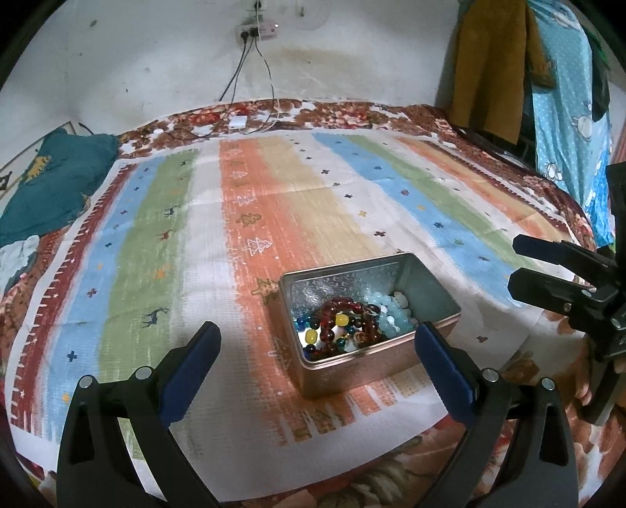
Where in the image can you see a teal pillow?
(51,188)

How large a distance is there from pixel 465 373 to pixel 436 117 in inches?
55.18

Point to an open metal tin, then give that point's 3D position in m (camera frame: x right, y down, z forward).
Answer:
(442, 297), at (0.114, 0.036, 0.195)

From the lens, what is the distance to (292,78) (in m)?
0.891

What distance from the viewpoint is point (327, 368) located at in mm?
143

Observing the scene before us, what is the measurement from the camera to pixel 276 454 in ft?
0.457

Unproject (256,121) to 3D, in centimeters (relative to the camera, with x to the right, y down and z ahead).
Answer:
(-24.3, -55.4, 83.8)

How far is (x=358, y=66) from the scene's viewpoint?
3.006 feet

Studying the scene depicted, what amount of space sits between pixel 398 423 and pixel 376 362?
0.067 m

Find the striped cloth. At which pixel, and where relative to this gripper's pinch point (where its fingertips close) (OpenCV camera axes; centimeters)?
(274, 203), offset (-7.5, -13.2, 28.5)

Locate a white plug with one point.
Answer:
(239, 122)

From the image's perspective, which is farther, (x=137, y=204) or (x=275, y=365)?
(x=137, y=204)

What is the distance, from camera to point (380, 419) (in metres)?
0.166

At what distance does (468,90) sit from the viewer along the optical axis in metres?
0.863

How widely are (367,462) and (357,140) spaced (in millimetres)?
855

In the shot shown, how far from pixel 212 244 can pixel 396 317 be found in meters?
0.266

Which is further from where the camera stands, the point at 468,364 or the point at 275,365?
the point at 275,365

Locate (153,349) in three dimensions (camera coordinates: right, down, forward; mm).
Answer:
(-169, 94, 194)

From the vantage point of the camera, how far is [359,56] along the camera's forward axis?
875mm

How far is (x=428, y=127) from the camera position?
1.006m

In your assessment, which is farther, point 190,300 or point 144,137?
point 144,137
